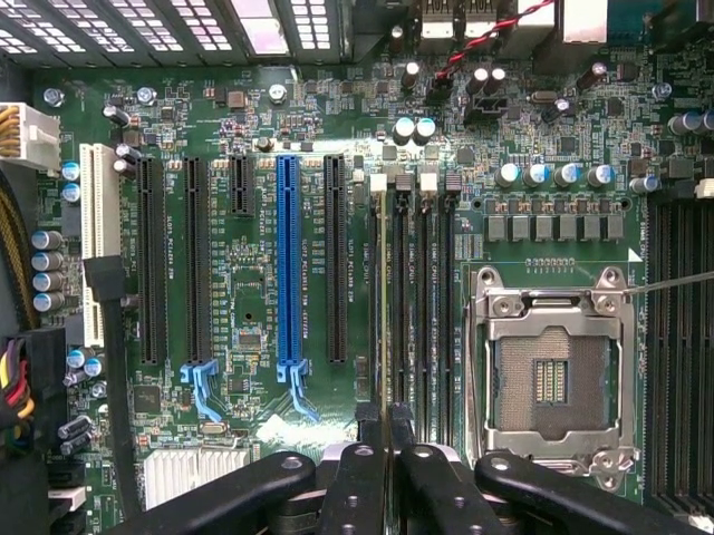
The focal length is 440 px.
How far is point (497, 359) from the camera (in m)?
0.195
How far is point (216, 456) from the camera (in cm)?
19.3
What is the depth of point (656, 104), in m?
0.195
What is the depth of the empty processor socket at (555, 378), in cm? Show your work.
Actual size ≈ 7.3 cm
Edge pixels: (472, 378), (634, 378)
Size in pixels = 634 − 472 = 162 px
Distance from the camera = focal length × actual size / size in pixels = 440 × 7.3 / 162 = 19.8 cm
